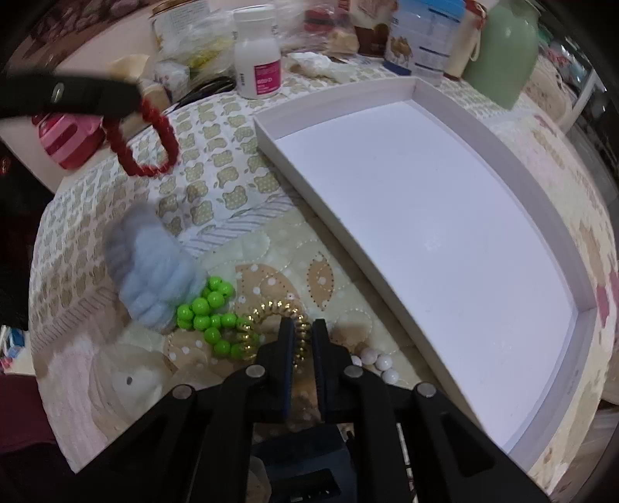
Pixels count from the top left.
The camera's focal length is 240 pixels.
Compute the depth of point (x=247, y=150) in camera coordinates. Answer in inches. about 7.0 inches
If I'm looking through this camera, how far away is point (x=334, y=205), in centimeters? about 15.3 centimeters
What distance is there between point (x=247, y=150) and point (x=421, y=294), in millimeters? about 170 millimeters
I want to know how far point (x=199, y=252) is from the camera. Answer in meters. about 0.146 meters
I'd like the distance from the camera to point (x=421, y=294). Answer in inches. about 5.1 inches
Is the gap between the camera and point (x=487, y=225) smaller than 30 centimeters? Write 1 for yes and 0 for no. 1
